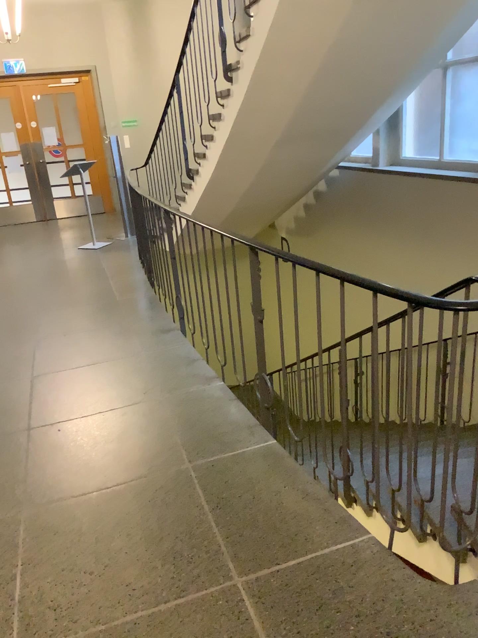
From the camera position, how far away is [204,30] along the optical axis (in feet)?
14.3

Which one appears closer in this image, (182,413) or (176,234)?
(182,413)

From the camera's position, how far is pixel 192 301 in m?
3.34

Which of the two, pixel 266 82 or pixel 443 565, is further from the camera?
pixel 266 82

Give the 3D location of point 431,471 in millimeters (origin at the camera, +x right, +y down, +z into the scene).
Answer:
(675, 556, 1849)

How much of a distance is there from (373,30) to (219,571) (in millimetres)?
3176

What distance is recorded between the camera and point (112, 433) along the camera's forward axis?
2617 mm

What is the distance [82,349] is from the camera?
3703mm

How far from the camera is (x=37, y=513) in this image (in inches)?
82.5

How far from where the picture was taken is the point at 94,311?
175 inches

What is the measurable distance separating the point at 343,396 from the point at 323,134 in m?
2.91

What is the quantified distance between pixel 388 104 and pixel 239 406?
2975mm

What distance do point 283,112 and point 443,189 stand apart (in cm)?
161

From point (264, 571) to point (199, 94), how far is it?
4195mm

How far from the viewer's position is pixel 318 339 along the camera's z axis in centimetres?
205

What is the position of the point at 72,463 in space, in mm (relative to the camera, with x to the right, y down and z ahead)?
(-753, 688, 2400)

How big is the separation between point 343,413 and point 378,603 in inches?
34.0

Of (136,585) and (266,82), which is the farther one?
(266,82)

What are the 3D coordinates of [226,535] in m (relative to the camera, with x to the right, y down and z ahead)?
(-0.04, 0.80, 1.90)

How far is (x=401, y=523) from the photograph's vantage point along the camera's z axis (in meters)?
2.19

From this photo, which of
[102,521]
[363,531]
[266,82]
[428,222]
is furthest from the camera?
[428,222]

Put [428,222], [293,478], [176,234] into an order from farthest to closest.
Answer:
[428,222], [176,234], [293,478]

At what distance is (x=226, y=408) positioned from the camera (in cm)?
277
